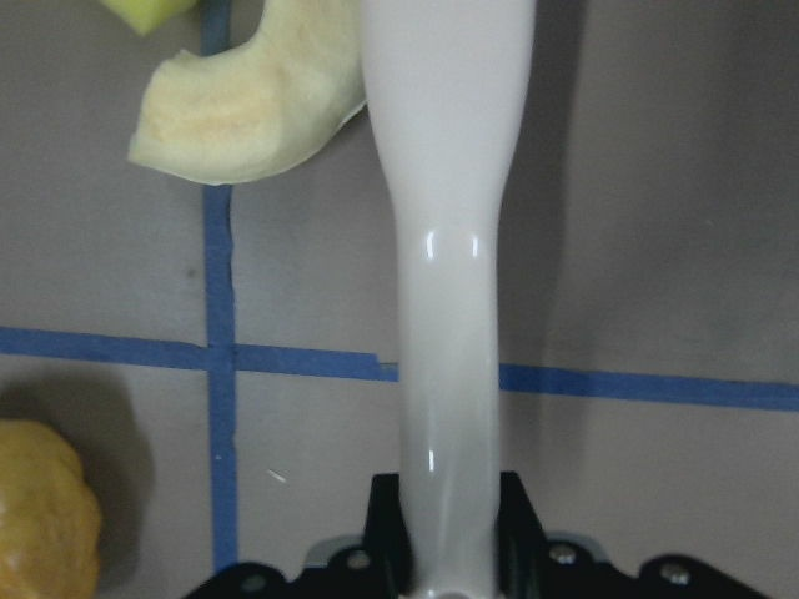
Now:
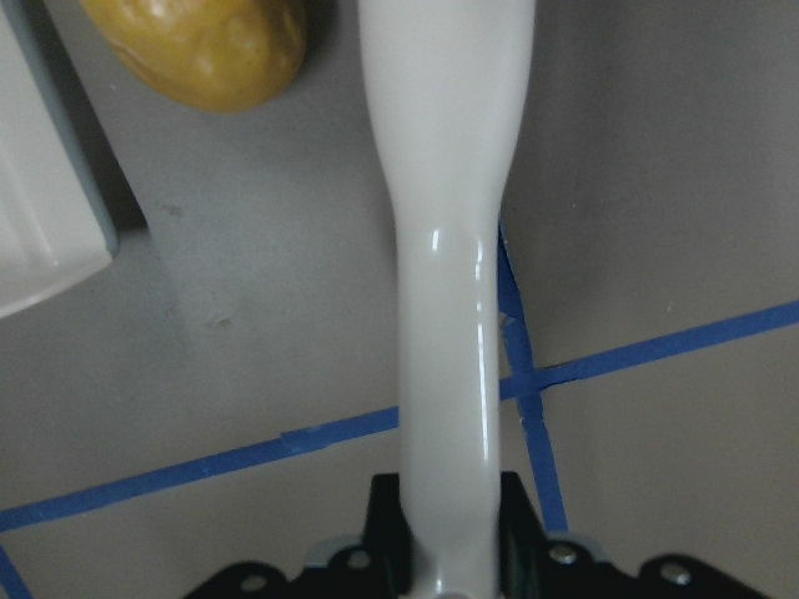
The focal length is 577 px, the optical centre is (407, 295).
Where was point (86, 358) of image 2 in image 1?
out of view
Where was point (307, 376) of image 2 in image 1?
out of view
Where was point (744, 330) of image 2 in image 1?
out of view
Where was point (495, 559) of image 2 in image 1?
moved
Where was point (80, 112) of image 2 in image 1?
out of view
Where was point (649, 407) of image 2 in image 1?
out of view
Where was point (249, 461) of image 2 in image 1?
out of view
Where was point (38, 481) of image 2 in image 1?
out of view
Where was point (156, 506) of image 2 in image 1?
out of view
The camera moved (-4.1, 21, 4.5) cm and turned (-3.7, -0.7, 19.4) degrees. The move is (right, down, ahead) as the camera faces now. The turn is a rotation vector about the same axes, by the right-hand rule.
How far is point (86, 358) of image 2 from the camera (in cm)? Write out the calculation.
In image 1: out of view, so can't triangulate
Estimated depth ~ 21.7 cm
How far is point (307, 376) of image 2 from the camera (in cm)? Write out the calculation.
In image 1: out of view, so can't triangulate
Estimated depth ~ 22.6 cm
